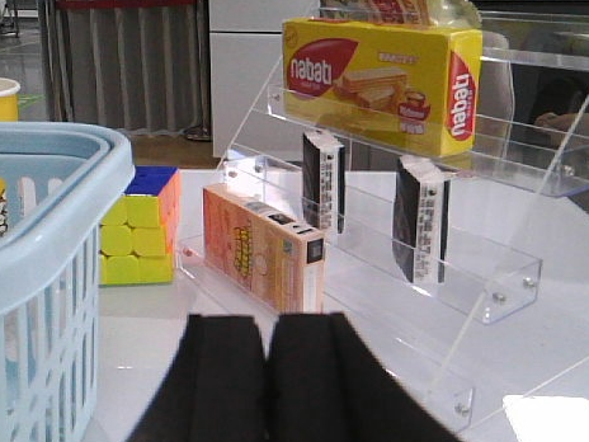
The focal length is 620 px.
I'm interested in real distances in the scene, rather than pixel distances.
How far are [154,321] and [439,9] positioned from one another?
1.125 ft

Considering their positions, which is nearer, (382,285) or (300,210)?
(300,210)

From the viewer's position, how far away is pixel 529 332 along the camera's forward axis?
1.736ft

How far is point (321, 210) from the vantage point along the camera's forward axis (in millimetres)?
503

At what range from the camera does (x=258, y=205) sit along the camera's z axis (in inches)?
21.05

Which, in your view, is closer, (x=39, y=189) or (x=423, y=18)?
(x=39, y=189)

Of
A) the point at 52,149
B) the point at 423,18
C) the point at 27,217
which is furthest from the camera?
the point at 423,18

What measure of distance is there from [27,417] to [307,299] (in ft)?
0.827

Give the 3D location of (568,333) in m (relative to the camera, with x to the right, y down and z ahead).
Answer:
(0.220, 0.090, 0.529)

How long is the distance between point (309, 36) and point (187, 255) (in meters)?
0.243

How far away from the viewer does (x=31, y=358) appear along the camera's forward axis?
0.922 ft

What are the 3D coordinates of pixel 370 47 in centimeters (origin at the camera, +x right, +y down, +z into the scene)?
(6.0, -13.8, 49.6)

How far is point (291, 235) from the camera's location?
0.480 meters

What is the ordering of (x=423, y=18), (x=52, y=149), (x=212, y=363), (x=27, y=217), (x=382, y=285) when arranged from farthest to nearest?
1. (x=382, y=285)
2. (x=423, y=18)
3. (x=52, y=149)
4. (x=27, y=217)
5. (x=212, y=363)

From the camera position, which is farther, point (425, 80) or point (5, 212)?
point (425, 80)

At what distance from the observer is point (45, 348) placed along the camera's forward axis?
0.945 feet

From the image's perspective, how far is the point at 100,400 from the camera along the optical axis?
1.412 ft

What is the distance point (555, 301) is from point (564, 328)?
0.045 meters

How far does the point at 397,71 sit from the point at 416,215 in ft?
0.414

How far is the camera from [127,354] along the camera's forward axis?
0.481m

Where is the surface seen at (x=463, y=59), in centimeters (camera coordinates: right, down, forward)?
(12.0, -11.5, 45.1)

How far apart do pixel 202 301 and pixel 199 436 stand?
483 millimetres

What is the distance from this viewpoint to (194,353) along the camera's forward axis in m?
0.100
